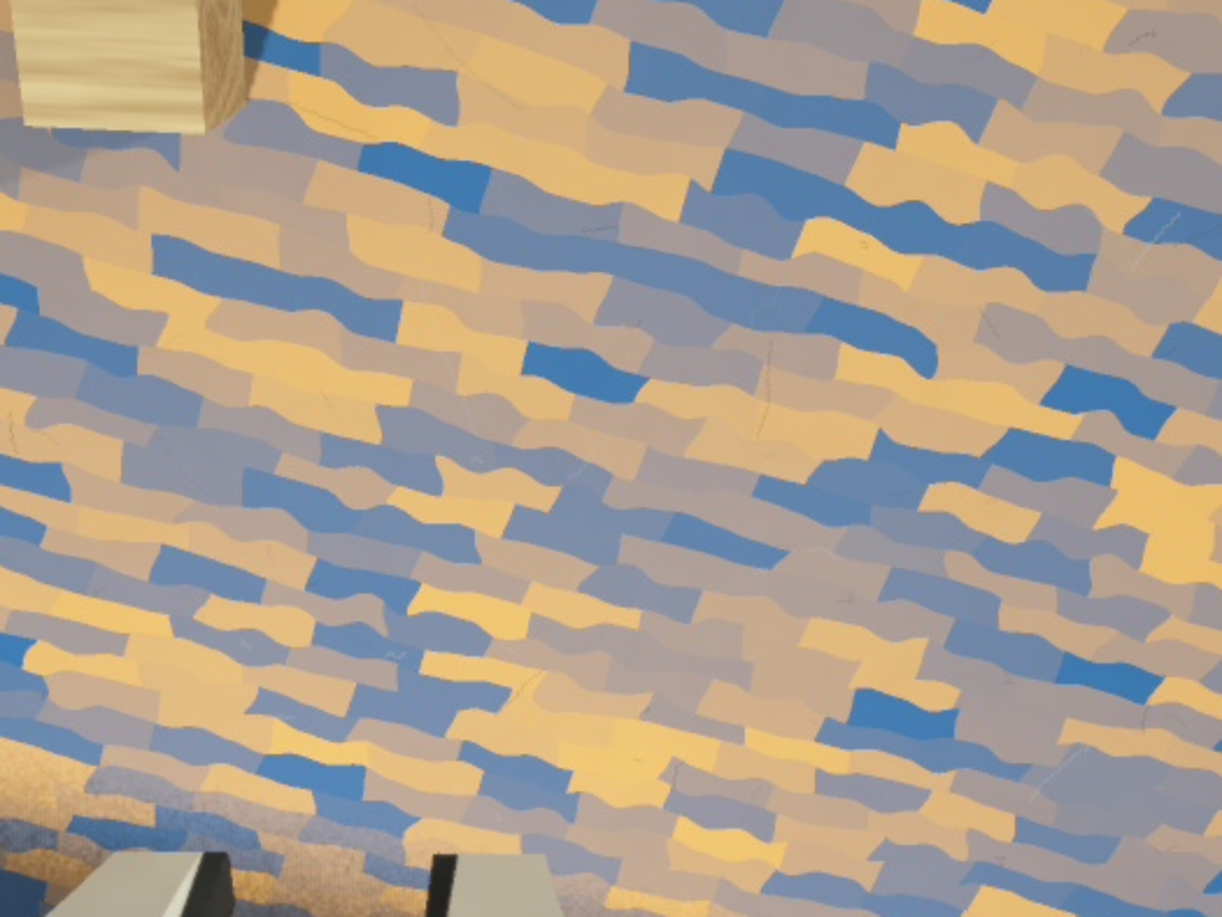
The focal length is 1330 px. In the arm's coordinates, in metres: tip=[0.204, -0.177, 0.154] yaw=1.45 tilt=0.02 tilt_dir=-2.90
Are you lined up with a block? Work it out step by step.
Block: at (126, 26)
Spot straight below the gripper: (495, 216)
Offset right in the image ≈ -0.068 m
Offset up in the image ≈ 0.045 m
Image right, in the arm's axes = (cos(yaw), sin(yaw)) = (cos(1.45), sin(1.45)) = (0.121, 0.993)
Image up, in the arm's axes = (-sin(yaw), cos(yaw)) = (-0.993, 0.121)
Move = offset right × image right + offset up × image up = -0.068 × (0.121, 0.993) + 0.045 × (-0.993, 0.121) = (-0.053, -0.062) m
New position = tip + move = (0.204, -0.177) + (-0.053, -0.062) = (0.151, -0.239) m
Distance to move = √((-0.053)² + (-0.062)²) = 0.082 m
Lined up (within 0.02 m)? 0.082 ≥ 0.02, so no
